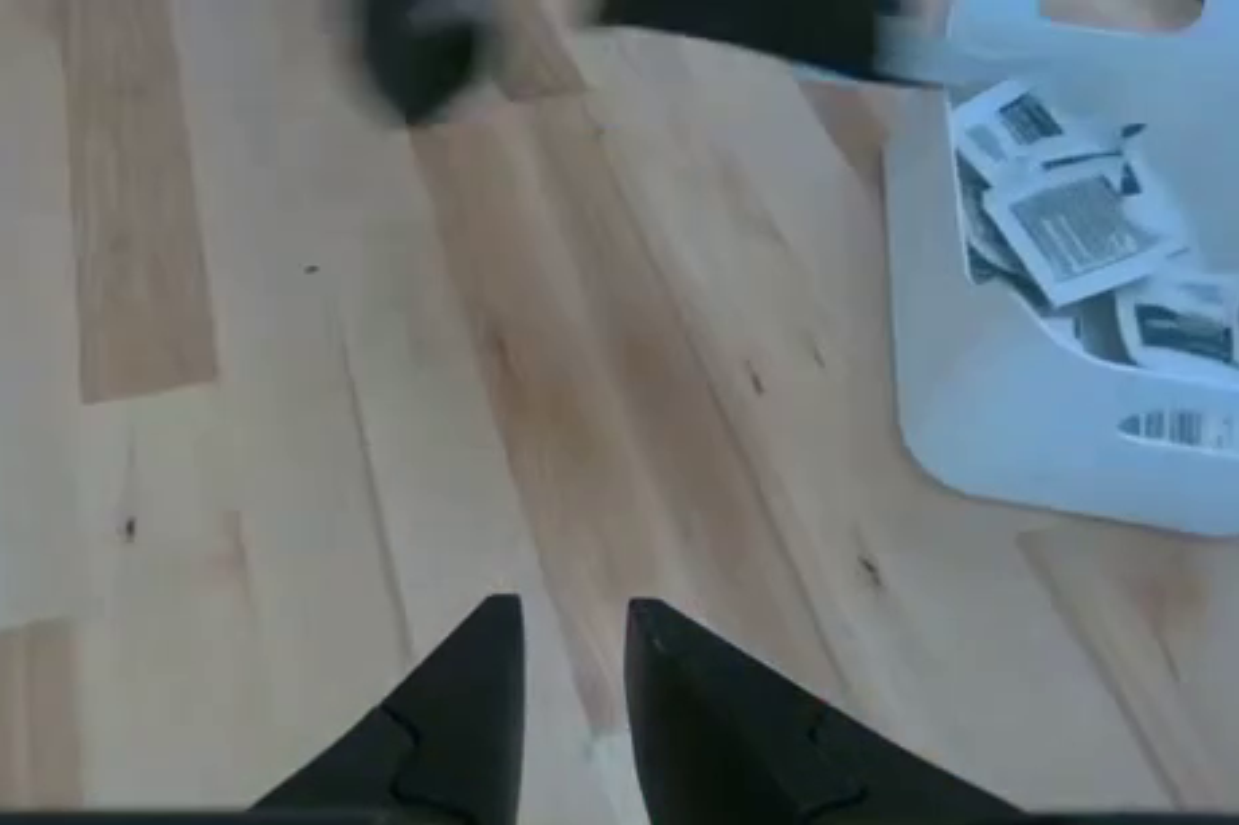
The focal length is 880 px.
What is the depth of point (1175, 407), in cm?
23.0
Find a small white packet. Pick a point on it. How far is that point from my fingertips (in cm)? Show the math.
Where the fingertips would meet: pixel (586, 628), depth ≈ 10.9 cm
Small white packet: pixel (1087, 248), depth ≈ 31.3 cm
Forward = object depth − fingertip depth = 31.3 − 10.9 = 20.4 cm
Right of the fingertips ≈ 20.1 cm
Down from the fingertips ≈ -10.2 cm
Straight-line distance = √(forward² + right² + down²) = √(20.4² + 20.1² + (-10.2)²) = 30.4 cm
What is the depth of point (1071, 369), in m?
0.228
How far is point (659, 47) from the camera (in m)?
0.396
